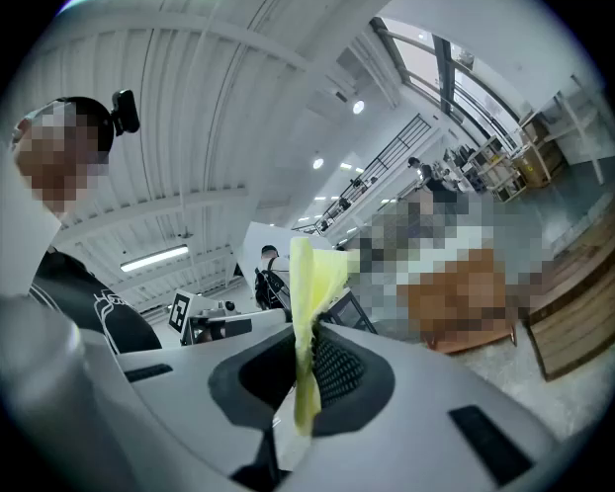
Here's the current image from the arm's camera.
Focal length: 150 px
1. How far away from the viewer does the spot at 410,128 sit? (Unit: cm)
about 407.4 centimetres
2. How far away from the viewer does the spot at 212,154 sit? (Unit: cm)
about 145.9 centimetres
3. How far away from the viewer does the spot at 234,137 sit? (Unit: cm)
about 144.4 centimetres
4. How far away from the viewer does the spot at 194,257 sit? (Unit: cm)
about 303.6 centimetres
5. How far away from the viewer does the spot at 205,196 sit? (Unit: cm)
about 182.8 centimetres
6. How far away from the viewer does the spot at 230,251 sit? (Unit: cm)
about 366.5 centimetres
